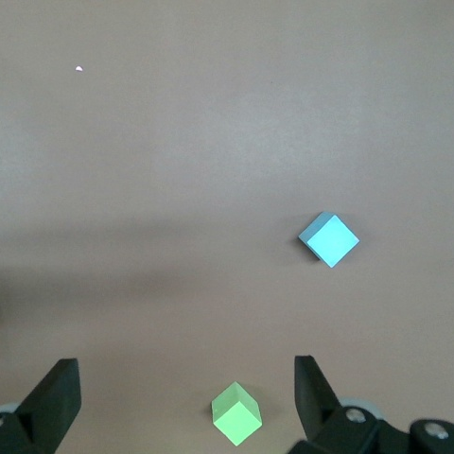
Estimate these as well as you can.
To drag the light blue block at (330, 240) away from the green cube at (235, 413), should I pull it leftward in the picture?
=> no
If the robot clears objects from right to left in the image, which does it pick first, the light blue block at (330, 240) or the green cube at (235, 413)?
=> the light blue block
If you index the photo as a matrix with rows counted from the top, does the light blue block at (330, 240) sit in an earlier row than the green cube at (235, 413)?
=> yes
